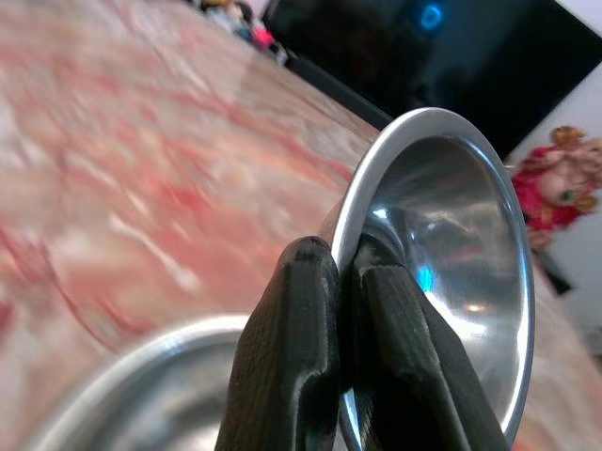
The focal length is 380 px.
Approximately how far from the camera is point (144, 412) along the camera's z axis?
14.5 centimetres

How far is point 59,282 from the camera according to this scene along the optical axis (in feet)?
0.658

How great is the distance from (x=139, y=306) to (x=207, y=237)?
0.276 feet

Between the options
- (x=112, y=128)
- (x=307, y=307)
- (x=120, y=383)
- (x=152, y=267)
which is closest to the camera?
(x=307, y=307)

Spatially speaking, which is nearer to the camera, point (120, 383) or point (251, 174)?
point (120, 383)

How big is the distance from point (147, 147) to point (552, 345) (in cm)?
52.2

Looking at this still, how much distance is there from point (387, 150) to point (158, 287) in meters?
0.178

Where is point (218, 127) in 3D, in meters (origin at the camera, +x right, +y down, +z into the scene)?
(-0.098, -0.112, 0.439)

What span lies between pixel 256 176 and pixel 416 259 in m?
0.258

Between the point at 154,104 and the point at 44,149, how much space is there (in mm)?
153

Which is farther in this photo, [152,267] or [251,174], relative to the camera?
[251,174]

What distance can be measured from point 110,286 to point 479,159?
0.198 m

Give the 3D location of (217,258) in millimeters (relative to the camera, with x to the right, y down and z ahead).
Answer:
(-62, 24, 275)

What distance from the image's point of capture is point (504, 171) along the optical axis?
156 mm

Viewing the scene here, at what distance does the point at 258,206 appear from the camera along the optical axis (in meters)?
0.356

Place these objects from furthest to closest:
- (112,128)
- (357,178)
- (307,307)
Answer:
1. (112,128)
2. (357,178)
3. (307,307)

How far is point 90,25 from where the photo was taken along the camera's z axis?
18.63 inches

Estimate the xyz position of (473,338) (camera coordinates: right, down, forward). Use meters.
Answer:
(0.073, 0.049, 0.165)

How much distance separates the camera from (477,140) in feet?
0.468

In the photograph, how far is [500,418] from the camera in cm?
14.5

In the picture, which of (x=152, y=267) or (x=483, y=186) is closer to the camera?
(x=483, y=186)

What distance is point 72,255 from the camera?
21.7cm

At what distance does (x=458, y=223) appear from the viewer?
0.545 feet
